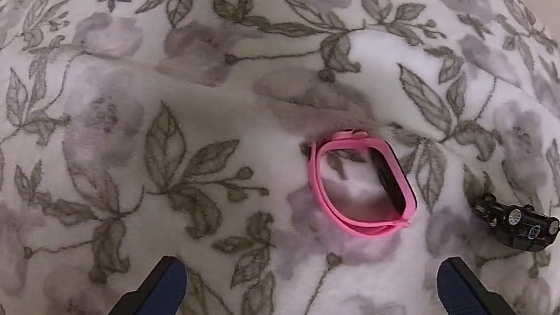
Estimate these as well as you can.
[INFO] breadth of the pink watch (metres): 0.049
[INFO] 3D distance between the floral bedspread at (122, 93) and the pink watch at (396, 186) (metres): 0.171
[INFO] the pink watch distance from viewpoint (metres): 0.165
